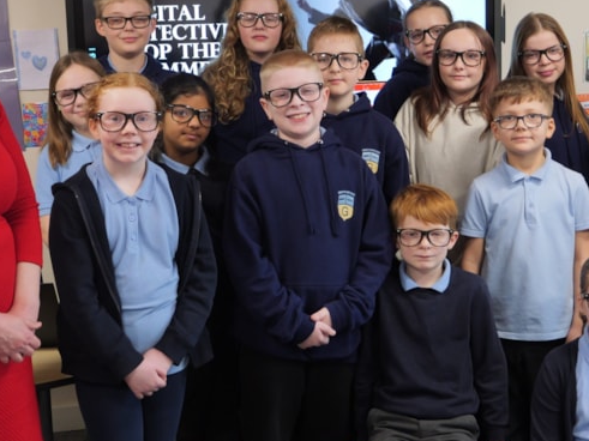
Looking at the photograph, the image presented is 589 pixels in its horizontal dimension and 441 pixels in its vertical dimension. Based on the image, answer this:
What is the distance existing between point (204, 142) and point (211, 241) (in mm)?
430

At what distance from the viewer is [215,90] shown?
8.63 ft

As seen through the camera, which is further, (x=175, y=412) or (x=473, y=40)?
(x=473, y=40)

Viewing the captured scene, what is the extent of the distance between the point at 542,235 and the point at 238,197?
2.63 ft

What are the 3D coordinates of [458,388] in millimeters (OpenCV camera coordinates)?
(405, 415, 2201)

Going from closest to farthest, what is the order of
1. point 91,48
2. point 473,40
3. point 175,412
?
point 175,412
point 473,40
point 91,48

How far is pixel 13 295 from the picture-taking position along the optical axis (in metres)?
1.87

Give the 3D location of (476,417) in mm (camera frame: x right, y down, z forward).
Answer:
(462, 499, 2261)

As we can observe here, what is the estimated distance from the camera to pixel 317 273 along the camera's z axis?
85.6 inches

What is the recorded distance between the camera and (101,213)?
1964 millimetres

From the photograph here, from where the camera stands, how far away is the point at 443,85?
8.42 ft

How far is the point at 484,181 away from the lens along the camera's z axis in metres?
2.37

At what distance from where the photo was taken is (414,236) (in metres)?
2.19

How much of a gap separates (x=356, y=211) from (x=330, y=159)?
0.14 meters

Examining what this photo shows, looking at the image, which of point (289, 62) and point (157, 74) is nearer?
point (289, 62)

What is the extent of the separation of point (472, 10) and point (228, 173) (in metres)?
1.49

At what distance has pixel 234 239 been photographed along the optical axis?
7.15 ft

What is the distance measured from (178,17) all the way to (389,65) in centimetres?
83

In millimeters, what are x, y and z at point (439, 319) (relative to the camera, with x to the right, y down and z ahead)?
(358, 244, 2202)

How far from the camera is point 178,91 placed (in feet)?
7.93

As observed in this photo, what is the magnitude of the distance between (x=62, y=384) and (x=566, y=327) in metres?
1.33

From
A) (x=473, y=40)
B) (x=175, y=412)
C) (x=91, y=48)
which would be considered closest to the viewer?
(x=175, y=412)

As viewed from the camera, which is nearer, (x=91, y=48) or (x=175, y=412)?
(x=175, y=412)
